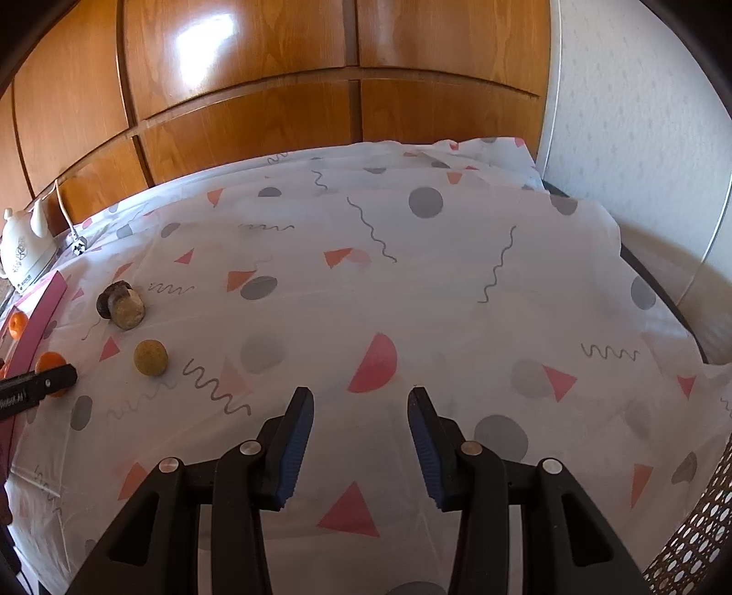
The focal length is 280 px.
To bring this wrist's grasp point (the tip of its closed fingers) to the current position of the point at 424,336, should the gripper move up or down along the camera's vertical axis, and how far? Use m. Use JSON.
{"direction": "up", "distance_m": 0.026}

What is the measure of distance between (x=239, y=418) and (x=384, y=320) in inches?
4.12

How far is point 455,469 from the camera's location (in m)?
0.07

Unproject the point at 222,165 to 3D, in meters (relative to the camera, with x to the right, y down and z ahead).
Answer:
(-0.231, -0.259, 0.382)

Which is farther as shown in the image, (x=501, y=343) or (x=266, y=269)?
(x=266, y=269)

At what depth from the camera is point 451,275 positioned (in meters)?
0.20

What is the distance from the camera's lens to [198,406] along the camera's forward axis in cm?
13.9

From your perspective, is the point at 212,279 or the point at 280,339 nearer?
the point at 280,339

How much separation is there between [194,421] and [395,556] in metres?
0.12

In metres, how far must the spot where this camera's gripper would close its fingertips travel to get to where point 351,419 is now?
0.01

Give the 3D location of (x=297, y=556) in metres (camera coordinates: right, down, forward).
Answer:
(-0.027, 0.101, 0.086)

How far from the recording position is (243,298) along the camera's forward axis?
0.20m

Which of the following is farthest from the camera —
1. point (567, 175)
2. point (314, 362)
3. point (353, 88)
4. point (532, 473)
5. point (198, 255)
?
point (567, 175)

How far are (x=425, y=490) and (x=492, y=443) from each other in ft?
0.14

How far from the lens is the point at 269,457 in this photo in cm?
7.2

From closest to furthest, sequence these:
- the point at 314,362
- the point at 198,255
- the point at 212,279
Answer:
the point at 314,362 → the point at 212,279 → the point at 198,255

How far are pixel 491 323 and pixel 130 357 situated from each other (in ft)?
0.87

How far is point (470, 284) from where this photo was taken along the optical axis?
196 mm

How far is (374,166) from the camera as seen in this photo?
374mm

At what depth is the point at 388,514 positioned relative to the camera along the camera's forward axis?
100 mm

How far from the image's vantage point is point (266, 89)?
30.9 cm

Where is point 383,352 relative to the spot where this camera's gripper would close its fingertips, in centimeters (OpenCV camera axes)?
(1.3, -1.7, 3.2)

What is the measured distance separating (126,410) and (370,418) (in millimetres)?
162

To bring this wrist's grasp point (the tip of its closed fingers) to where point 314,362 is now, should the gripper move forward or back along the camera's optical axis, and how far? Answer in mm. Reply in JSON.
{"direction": "forward", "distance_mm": 29}

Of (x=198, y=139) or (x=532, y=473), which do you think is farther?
(x=198, y=139)

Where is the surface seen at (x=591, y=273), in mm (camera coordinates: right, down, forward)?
(206, -41, 184)

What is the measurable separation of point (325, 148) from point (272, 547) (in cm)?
48.5
